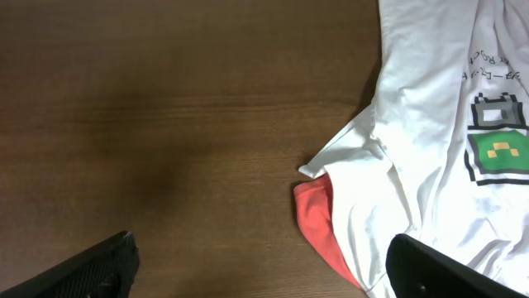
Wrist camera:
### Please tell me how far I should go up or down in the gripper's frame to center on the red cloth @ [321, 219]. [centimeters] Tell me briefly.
Move 13.3 centimeters down.

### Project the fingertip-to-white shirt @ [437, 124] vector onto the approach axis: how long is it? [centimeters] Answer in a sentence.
The axial distance from the jaws to the white shirt @ [437, 124] is 24.9 centimeters.

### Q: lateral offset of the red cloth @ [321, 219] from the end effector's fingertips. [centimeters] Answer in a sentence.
The arm's lateral step to align the jaws with the red cloth @ [321, 219] is 6.8 centimeters right.

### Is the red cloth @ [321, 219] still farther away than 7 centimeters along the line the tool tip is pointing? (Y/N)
Y

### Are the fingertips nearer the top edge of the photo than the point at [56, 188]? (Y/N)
N.

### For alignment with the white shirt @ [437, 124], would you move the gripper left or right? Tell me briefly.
The white shirt @ [437, 124] is positioned to the gripper's right.

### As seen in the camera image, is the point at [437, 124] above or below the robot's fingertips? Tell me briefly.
In the camera image, the point at [437, 124] is above the robot's fingertips.

